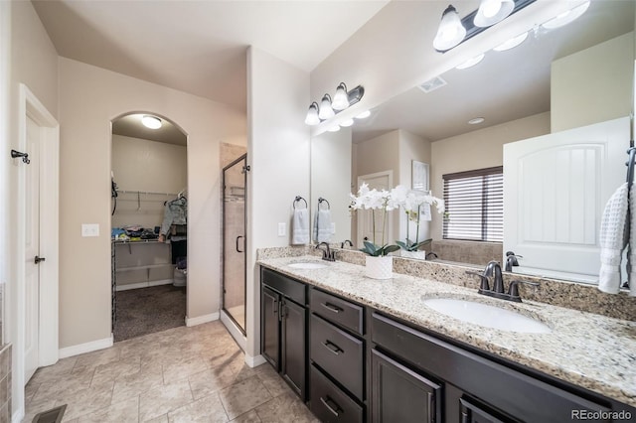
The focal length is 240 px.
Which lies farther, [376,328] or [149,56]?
[149,56]

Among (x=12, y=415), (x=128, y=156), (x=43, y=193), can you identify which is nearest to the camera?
(x=12, y=415)

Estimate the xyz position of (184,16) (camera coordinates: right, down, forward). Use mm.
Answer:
(-995, -1454, 1805)

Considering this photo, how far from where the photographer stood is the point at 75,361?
2113mm

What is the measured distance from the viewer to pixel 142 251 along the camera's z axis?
436 centimetres

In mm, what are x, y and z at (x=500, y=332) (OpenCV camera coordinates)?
(583, 386, 774)

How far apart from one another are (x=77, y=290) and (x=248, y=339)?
5.57 ft

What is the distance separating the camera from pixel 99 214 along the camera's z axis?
237cm

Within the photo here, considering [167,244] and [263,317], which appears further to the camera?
[167,244]

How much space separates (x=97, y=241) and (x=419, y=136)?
3.01 m

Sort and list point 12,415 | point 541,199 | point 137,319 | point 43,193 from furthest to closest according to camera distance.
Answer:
point 137,319
point 43,193
point 12,415
point 541,199

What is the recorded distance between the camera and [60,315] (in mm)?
2193

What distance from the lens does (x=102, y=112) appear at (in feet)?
7.91

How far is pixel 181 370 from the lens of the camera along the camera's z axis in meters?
1.98

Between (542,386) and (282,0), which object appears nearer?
(542,386)

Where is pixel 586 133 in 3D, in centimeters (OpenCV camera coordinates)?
(106, -31, 96)

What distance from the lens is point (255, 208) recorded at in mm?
2107

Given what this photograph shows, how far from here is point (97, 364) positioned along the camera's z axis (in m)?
2.07

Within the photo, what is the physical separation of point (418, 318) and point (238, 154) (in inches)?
119

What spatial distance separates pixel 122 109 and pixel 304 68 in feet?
6.36

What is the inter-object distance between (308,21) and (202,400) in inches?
113

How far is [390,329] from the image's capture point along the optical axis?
998mm

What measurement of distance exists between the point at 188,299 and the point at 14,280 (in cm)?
154
